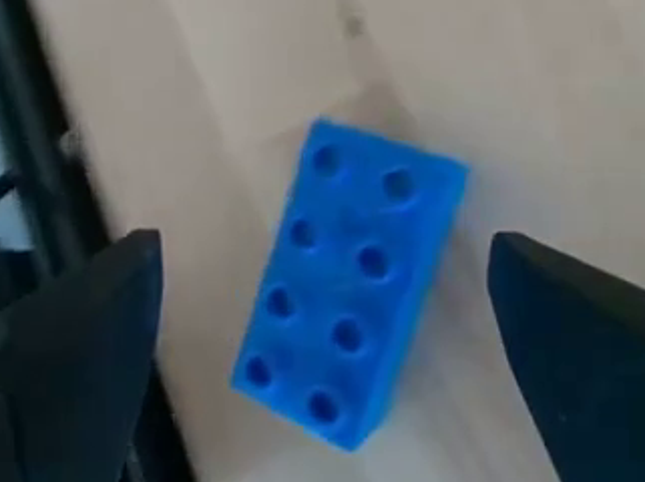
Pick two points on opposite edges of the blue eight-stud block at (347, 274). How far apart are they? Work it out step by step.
True size ≈ 6.3 cm
Endpoints: (297, 423), (393, 142)
Apparent size = √((393 - 297)² + (423 - 142)²) = 297 px
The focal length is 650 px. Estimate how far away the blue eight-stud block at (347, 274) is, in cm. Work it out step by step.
Distance from the camera = focal length × true size / apparent size = 650 × 6.3 / 297 = 13.8 cm
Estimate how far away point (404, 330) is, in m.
0.139
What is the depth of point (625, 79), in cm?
13.3
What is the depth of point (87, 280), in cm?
8.3
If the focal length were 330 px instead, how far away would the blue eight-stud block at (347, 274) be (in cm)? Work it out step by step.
Distance from the camera = focal length × true size / apparent size = 330 × 6.3 / 297 = 7.0 cm
